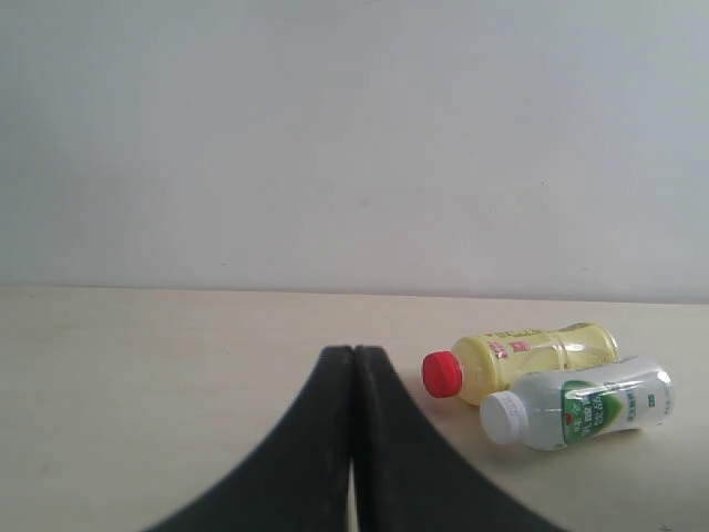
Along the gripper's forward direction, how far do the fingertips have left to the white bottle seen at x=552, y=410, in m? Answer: about 0.260 m
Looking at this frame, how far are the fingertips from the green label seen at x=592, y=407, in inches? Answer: about 15.5 in
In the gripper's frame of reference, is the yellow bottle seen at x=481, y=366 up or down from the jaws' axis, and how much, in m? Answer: down 0.204 m
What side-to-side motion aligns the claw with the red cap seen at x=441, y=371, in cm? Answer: right 7.8 cm
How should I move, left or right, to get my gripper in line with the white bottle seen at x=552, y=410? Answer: right
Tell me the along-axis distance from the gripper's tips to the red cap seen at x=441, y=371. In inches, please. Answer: about 12.5 in
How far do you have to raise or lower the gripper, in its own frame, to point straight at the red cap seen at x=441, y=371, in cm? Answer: down 21.0 cm
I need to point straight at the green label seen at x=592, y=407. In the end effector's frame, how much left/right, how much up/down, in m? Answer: right 0.193 m / down 0.211 m
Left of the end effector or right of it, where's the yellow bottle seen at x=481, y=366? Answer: right
